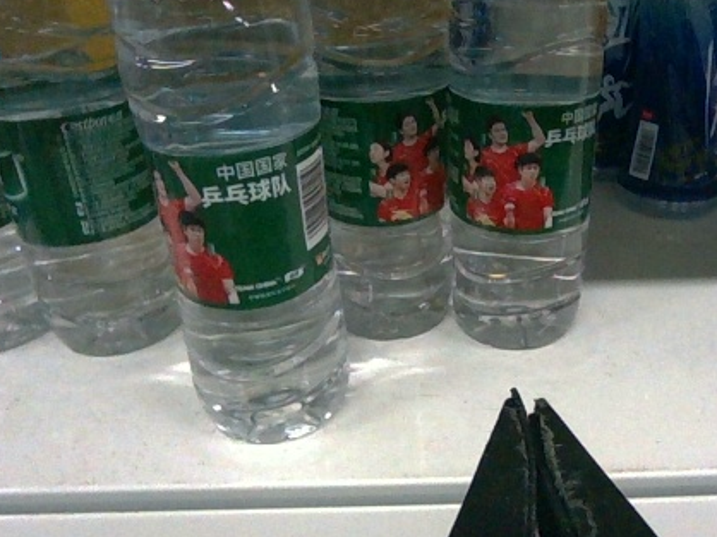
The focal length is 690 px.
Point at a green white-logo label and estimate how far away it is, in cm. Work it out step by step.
Location: (244, 218)
Opposite edges: (167, 237), (326, 212)
Apparent span = √((326 - 167)² + (237 - 212)²) = 161 px
True span ≈ 5.2 cm
Depth = focal length · true span / apparent span = 690 · 5.2 / 161 = 22.3 cm
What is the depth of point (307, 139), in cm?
22.4
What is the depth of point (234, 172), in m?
0.208
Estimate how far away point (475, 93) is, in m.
0.261
